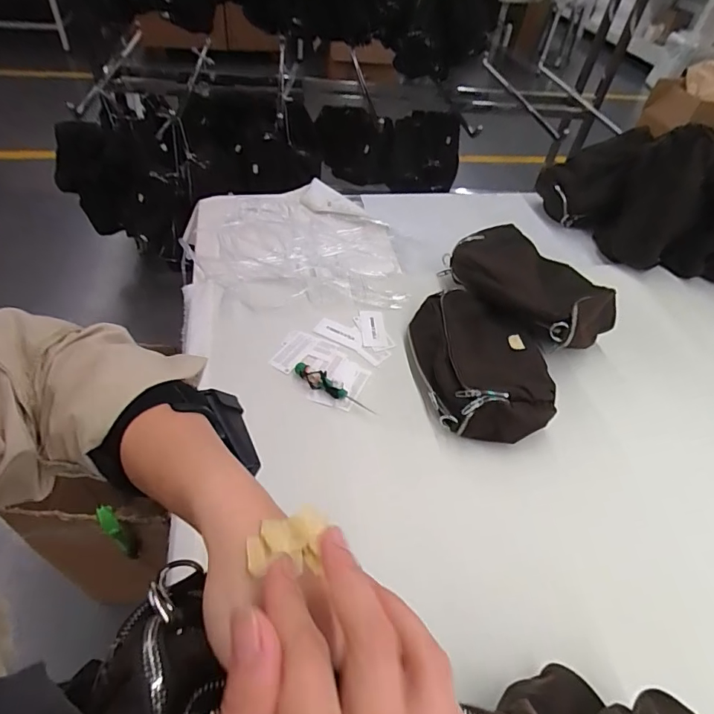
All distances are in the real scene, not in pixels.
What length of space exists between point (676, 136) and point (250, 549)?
1093 millimetres

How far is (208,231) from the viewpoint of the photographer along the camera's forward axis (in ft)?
3.122

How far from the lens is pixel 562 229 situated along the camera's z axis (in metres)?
1.112

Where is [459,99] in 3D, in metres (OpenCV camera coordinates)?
(0.489, -1.232, 2.210)

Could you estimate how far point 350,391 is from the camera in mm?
666

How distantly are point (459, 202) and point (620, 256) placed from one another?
38.0cm

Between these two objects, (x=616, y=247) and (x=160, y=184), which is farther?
(x=160, y=184)

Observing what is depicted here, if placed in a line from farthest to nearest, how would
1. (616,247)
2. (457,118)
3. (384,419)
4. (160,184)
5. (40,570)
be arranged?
(457,118)
(160,184)
(40,570)
(616,247)
(384,419)

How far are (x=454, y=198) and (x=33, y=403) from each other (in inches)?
41.08

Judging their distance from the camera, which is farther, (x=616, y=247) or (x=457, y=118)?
(x=457, y=118)

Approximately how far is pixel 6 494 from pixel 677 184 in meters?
1.128

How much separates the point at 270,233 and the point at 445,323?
0.442m

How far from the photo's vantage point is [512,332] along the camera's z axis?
0.724m

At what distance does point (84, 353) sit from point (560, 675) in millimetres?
471

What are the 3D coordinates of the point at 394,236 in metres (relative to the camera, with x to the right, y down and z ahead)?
(0.078, -0.252, 0.964)

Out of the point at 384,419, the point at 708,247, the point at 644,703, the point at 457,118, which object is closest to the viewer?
the point at 644,703

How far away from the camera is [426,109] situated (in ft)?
7.183

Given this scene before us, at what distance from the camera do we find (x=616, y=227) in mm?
1007

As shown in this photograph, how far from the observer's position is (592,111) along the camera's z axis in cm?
212.9

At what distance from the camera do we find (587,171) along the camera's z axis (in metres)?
1.076

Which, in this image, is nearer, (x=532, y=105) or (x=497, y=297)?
(x=497, y=297)

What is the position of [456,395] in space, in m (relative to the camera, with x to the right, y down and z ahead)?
(0.134, 0.052, 0.623)

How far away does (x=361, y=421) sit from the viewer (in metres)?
0.643
